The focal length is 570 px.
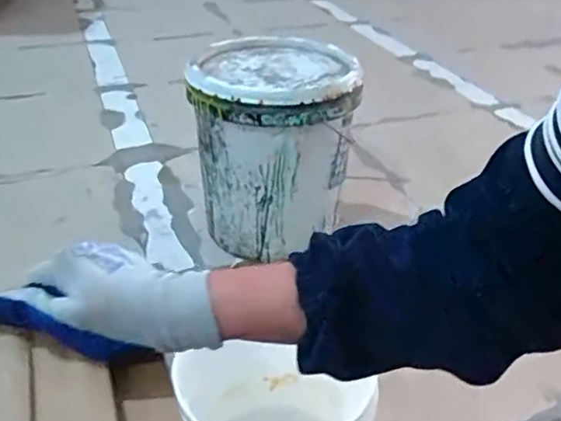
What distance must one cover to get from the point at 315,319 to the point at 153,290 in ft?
0.346

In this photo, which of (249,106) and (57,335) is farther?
(249,106)

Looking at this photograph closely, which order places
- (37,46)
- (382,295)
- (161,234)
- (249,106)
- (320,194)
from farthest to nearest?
(37,46), (161,234), (320,194), (249,106), (382,295)

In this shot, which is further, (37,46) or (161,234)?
(37,46)

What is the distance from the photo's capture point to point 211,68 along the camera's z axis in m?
0.963

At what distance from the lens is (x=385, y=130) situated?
5.191 feet

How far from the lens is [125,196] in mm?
1213

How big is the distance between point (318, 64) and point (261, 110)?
0.198 metres

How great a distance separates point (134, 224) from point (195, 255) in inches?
5.72

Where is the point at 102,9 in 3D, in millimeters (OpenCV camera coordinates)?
(-690, -783, 2241)

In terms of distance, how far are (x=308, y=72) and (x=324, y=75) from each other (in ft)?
0.105

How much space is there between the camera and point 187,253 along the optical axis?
3.549 ft

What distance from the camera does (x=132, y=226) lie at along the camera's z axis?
1141 millimetres

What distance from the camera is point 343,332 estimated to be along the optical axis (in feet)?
1.246

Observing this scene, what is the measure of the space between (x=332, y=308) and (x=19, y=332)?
0.637 ft

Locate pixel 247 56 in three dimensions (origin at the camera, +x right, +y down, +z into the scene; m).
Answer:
(-0.059, -0.279, 1.030)

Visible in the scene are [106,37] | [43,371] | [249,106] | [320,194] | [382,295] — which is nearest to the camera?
[43,371]

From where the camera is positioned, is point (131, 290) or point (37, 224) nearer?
point (131, 290)

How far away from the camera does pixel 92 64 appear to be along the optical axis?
1750mm

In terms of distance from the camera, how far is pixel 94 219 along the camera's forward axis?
1.199 m

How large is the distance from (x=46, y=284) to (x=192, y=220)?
2.648 ft

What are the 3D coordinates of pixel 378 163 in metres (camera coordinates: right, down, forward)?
(0.254, -0.122, 1.470)

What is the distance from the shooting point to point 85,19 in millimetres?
2238
